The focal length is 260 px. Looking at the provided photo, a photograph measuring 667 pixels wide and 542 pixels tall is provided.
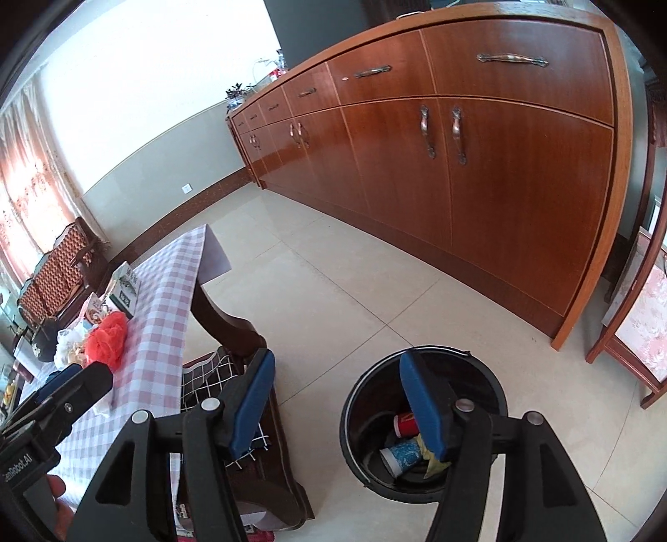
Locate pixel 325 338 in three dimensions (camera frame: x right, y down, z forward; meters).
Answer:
(-0.032, 0.154, 0.761)

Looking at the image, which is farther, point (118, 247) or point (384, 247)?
point (118, 247)

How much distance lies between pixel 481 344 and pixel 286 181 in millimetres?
1439

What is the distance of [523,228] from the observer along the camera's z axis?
0.438 m

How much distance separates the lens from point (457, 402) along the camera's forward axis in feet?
0.236

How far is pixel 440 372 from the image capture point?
0.398 m

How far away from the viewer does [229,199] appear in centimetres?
226.2

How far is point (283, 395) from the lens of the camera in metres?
0.655

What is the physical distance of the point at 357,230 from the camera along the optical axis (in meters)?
1.135

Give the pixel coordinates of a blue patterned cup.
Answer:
(402, 455)

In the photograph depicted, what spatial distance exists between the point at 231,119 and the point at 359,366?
2.084 meters

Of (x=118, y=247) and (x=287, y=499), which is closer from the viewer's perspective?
(x=287, y=499)

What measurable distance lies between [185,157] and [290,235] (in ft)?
5.786

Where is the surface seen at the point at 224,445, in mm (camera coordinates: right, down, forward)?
(-31, 45, 58)

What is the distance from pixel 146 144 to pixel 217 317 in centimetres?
241.6

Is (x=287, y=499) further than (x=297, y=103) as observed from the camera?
No

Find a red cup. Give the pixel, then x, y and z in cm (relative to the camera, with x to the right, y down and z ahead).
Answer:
(405, 423), at (14.4, 27.9, 46.0)

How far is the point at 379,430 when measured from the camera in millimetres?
449

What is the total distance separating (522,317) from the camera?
1.892 ft
